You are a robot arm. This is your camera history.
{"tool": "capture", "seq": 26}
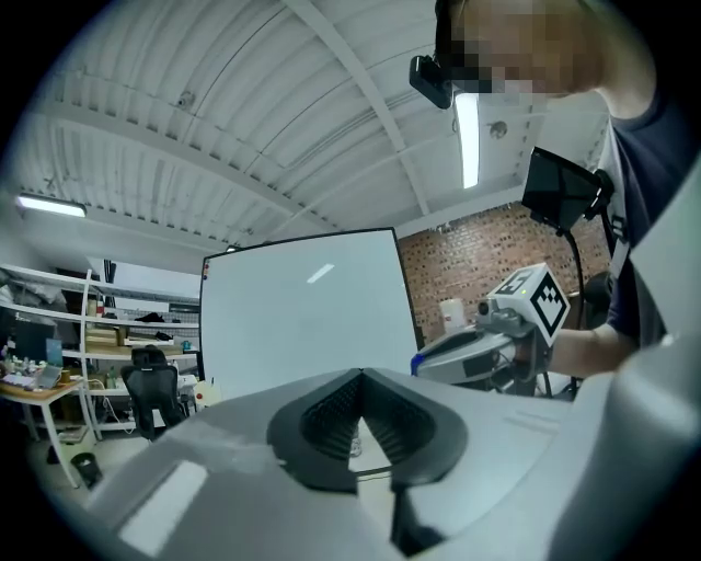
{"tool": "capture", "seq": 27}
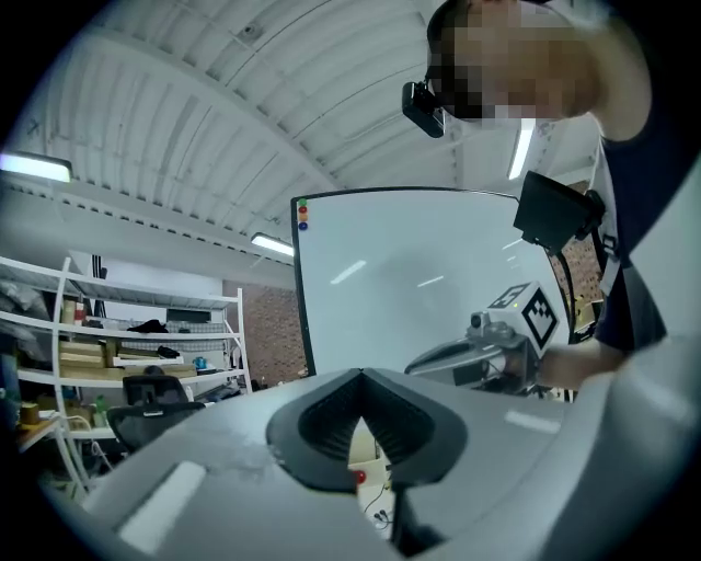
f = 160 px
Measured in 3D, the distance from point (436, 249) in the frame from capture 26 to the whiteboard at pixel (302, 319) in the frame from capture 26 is 2.23m.
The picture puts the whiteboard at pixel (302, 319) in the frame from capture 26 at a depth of 0.77m.
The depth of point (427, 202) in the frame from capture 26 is 2.30m.
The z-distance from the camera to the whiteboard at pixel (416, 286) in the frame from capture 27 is 0.46m.
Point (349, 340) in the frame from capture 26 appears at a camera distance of 0.75m.
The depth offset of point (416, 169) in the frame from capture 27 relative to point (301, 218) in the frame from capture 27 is 1.22m.
